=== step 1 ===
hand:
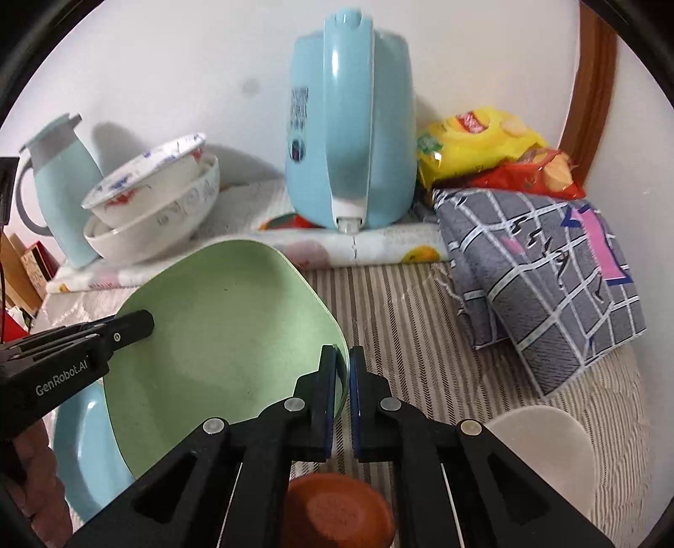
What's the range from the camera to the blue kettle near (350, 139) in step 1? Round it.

That's 14 cm.

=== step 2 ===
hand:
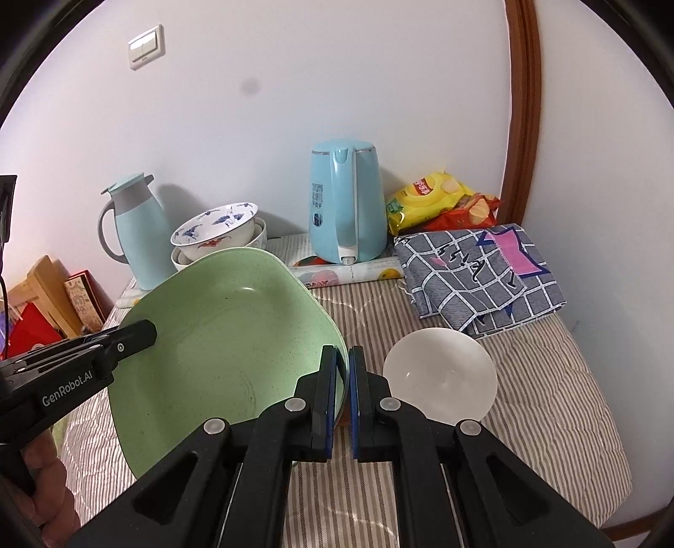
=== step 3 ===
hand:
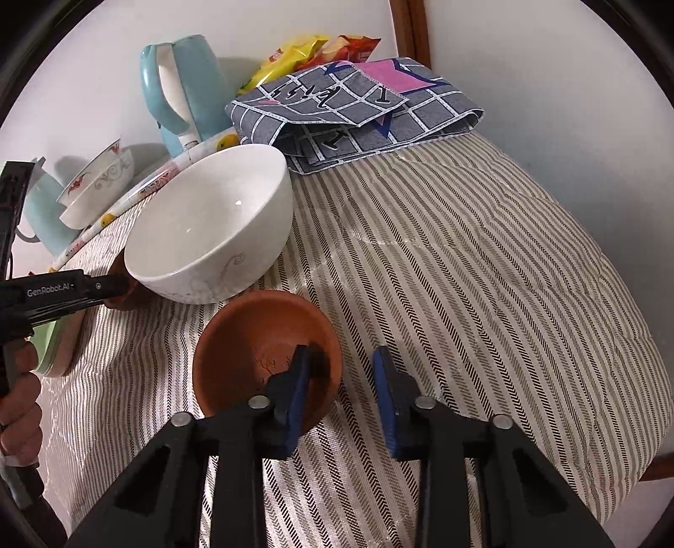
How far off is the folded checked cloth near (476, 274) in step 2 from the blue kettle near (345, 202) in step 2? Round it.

Close to 23 cm.

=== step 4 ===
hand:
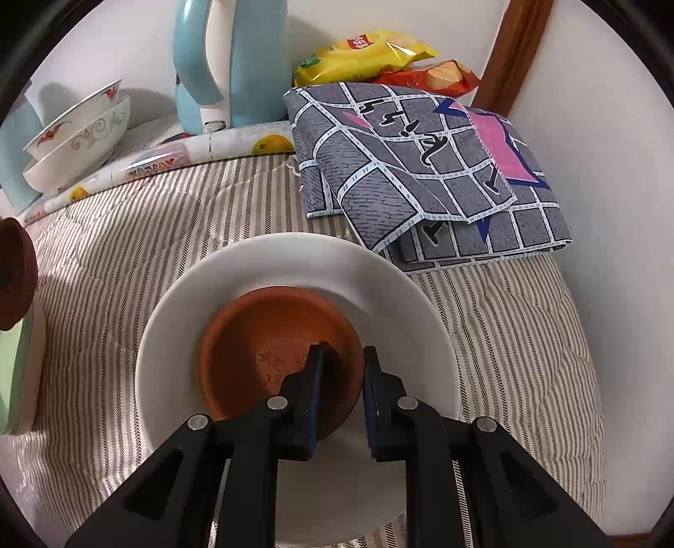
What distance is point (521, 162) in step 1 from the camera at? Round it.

About 23 cm.

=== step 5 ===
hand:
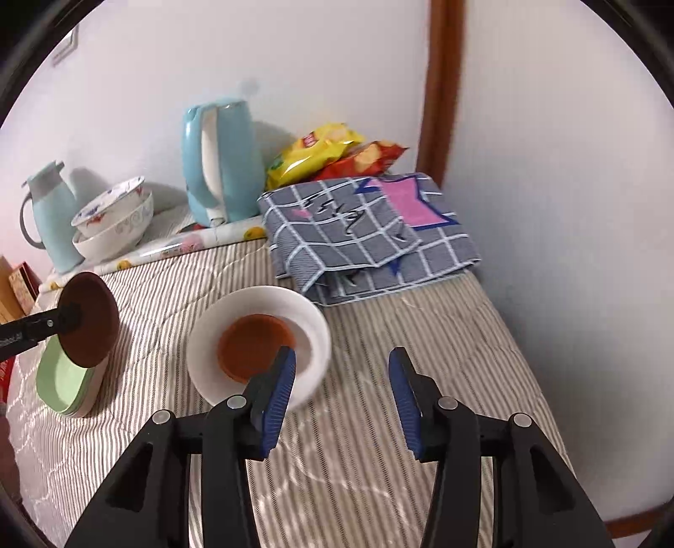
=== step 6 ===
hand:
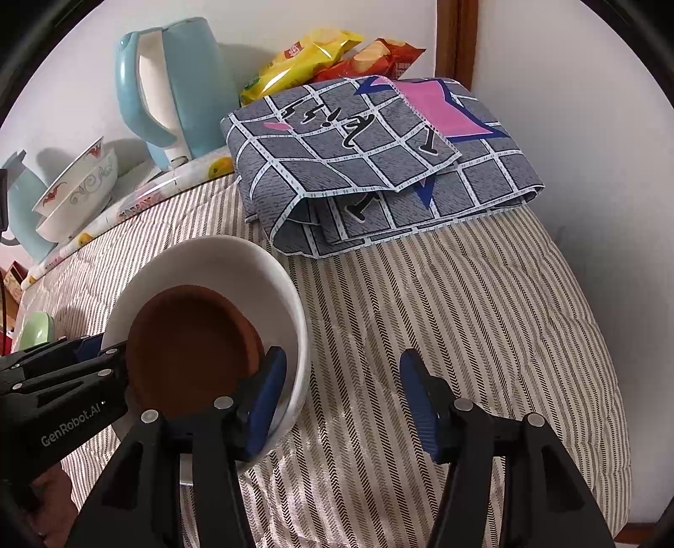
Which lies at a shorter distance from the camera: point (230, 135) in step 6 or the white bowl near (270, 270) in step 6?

Should be the white bowl near (270, 270) in step 6.

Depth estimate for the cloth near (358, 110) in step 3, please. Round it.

Looks like 23 cm.

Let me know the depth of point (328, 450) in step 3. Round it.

Roughly 11 cm.

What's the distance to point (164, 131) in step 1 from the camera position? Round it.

The depth is 27 cm.

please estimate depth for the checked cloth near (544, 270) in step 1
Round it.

18 cm.

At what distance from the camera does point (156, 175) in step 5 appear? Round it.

Looks like 41 cm.

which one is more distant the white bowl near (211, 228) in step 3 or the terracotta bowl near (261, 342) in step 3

The white bowl, it's more distant.

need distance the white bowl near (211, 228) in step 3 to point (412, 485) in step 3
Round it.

It comes to 21 cm.

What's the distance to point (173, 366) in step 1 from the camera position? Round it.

Approximately 14 cm.

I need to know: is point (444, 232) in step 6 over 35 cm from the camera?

No.

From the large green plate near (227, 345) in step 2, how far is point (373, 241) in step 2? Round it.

That's roughly 34 cm.

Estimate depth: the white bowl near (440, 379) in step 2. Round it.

Roughly 29 cm from the viewpoint.

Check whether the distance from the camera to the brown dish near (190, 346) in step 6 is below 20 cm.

Yes.

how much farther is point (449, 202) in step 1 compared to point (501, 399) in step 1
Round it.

4 cm.

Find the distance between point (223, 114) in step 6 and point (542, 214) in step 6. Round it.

Approximately 47 cm.

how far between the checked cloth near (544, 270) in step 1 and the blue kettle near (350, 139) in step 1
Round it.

Looks like 19 cm.

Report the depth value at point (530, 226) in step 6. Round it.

Maybe 19 cm.

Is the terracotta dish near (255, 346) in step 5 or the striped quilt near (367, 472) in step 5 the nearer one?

The striped quilt, it seems.

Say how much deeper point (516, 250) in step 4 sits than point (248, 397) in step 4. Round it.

Depth difference is 10 cm.

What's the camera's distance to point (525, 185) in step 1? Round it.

Depth: 23 cm.

